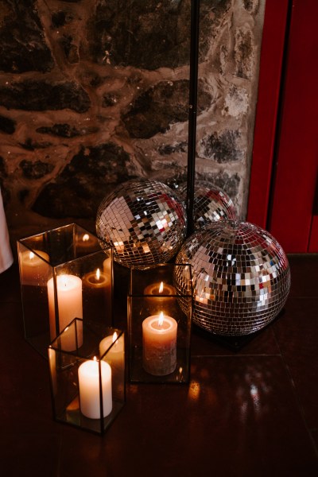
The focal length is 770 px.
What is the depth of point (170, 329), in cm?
154.1
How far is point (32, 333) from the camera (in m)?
1.71
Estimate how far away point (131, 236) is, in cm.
172.5
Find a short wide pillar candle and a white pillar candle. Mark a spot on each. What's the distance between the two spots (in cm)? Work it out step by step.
Short wide pillar candle: at (159, 344), depth ≈ 154.6 cm
White pillar candle: at (66, 308), depth ≈ 157.8 cm
Gap in the image plane ≈ 20.3 cm
Depth gap = 157.8 - 154.6 = 3.2 cm
Straight-line distance = √(gap in the image plane² + depth gap²) = √(20.3² + 3.2²) = 20.6 cm
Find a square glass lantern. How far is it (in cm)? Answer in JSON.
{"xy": [63, 282], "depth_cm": 156.8}
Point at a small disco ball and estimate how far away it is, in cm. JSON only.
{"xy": [234, 277], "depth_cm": 156.9}
